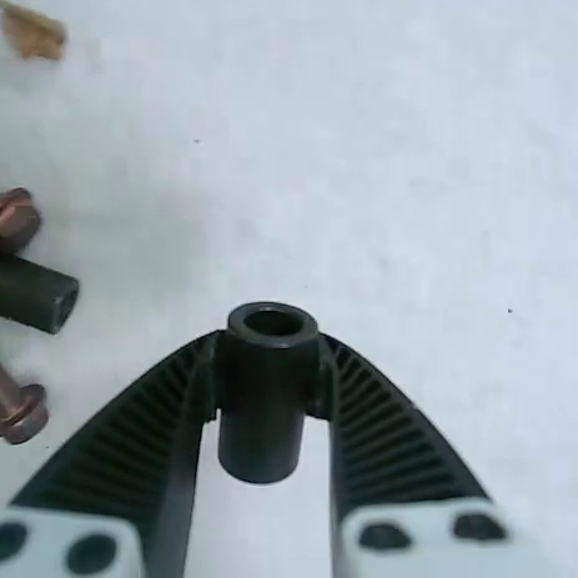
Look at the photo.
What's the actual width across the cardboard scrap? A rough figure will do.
about 2 cm
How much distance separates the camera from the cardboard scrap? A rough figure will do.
about 16 cm
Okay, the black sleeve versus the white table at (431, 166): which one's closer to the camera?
the black sleeve
